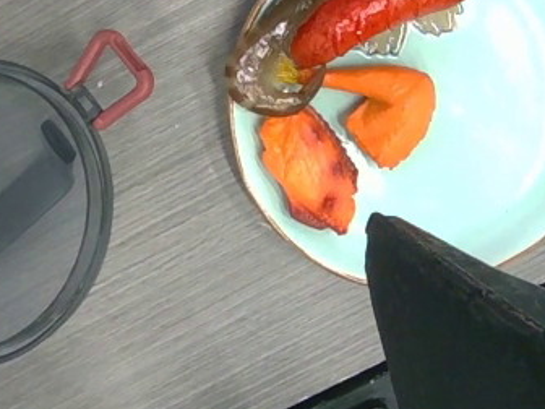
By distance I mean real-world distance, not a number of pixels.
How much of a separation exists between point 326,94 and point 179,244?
113mm

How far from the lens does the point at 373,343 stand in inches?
16.69

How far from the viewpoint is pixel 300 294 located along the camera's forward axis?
40.7 centimetres

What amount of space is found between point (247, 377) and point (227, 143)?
0.14m

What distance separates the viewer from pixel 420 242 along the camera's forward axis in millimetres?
127

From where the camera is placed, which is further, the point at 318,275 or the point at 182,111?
the point at 318,275

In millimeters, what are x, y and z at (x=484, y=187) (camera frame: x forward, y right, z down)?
(398, 112, -10)

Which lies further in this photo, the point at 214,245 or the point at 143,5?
the point at 214,245

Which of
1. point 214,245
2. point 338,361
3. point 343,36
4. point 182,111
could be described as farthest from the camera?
point 338,361

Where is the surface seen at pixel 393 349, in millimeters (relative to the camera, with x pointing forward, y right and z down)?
(139, 22, 27)

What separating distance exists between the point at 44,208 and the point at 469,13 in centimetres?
24.3

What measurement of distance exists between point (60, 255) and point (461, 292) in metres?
0.30

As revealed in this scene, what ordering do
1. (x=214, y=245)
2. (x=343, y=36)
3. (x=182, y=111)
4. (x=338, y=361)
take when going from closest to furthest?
(x=343, y=36)
(x=182, y=111)
(x=214, y=245)
(x=338, y=361)

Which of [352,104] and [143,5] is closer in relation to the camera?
[143,5]

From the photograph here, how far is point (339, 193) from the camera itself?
0.36 meters

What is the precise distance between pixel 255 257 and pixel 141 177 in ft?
0.25

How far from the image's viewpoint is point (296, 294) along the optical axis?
1.333 ft

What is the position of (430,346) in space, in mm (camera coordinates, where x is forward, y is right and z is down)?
(120, 25, 22)

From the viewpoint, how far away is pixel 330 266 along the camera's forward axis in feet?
1.26

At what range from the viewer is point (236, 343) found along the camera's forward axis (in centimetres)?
40.9

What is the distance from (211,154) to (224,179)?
0.050 feet

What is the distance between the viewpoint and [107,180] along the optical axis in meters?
0.31

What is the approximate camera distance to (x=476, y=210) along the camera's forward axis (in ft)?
1.31
